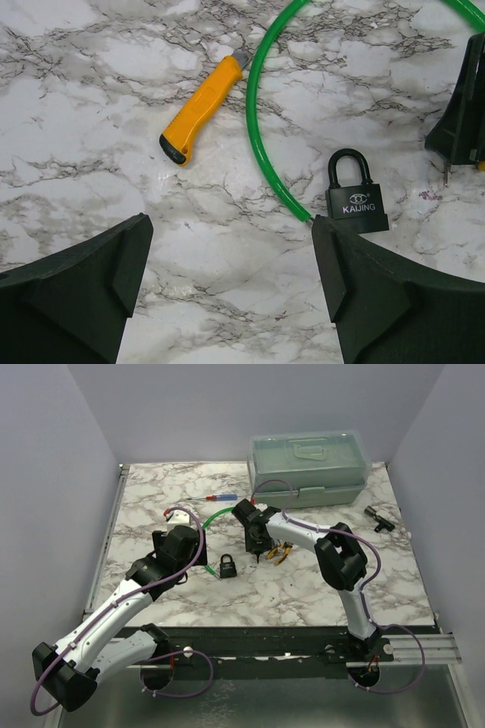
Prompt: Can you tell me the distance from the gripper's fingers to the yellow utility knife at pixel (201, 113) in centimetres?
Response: approx 18.7 cm

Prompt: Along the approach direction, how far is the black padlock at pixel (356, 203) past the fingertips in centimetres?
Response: Estimated 9.1 cm.

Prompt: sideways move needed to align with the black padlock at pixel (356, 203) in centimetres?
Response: 11.6 cm to the right to line up with the black padlock at pixel (356, 203).

